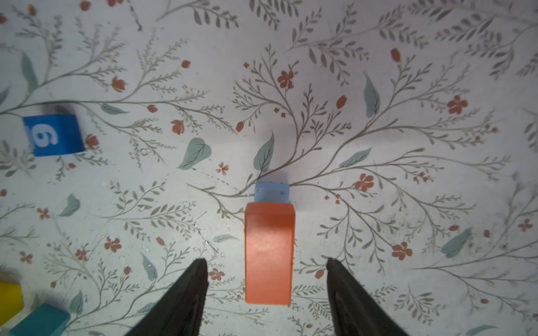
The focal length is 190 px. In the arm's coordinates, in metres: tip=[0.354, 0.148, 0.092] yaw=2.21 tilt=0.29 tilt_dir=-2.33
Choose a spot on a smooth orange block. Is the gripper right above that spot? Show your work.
Smooth orange block: pixel (269, 218)
Going straight down, the gripper lands at: (266, 249)
Offset right in the image ≈ 0.001 m
Offset up in the image ≈ 0.018 m
Image right, in the arm's axes = (cos(yaw), sin(yaw)) = (cos(2.21), sin(2.21)) = (-0.597, 0.803)
Image up, in the arm's axes = (-sin(yaw), cos(yaw)) = (-0.803, -0.597)
Move = offset right * image right + offset up * image up = 0.001 * (-0.597, 0.803) + 0.018 * (-0.803, -0.597) = (-0.015, -0.010) m
Goal = tip + move = (0.354, 0.148) + (-0.015, -0.010) = (0.339, 0.138) m
Length of the move = sqrt((-0.015)^2 + (-0.010)^2) = 0.018 m
Lined up (within 0.02 m)? 0.018 < 0.02, so yes
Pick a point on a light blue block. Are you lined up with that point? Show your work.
Light blue block: pixel (269, 193)
Going straight down, the gripper lands at: (266, 249)
Offset right in the image ≈ 0.000 m
Offset up in the image ≈ 0.017 m
Image right, in the arm's axes = (cos(yaw), sin(yaw)) = (cos(2.21), sin(2.21)) = (-0.597, 0.803)
Image up, in the arm's axes = (-sin(yaw), cos(yaw)) = (-0.803, -0.597)
Move = offset right * image right + offset up * image up = 0.000 * (-0.597, 0.803) + 0.017 * (-0.803, -0.597) = (-0.014, -0.010) m
Goal = tip + move = (0.354, 0.148) + (-0.014, -0.010) = (0.340, 0.138) m
Length of the move = sqrt((-0.014)^2 + (-0.010)^2) = 0.017 m
Lined up (within 0.02 m)? 0.017 < 0.02, so yes
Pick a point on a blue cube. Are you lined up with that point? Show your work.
Blue cube: pixel (53, 131)
Going straight down, the gripper lands at: (266, 249)
Offset right in the image ≈ -0.169 m
Offset up in the image ≈ 0.064 m
Image right, in the arm's axes = (cos(yaw), sin(yaw)) = (cos(2.21), sin(2.21)) = (-0.597, 0.803)
Image up, in the arm's axes = (-sin(yaw), cos(yaw)) = (-0.803, -0.597)
Move = offset right * image right + offset up * image up = -0.169 * (-0.597, 0.803) + 0.064 * (-0.803, -0.597) = (0.050, -0.174) m
Goal = tip + move = (0.354, 0.148) + (0.050, -0.174) = (0.404, -0.026) m
Length of the move = sqrt(0.050^2 + (-0.174)^2) = 0.181 m
Lined up (within 0.02 m)? 0.181 >= 0.02, so no
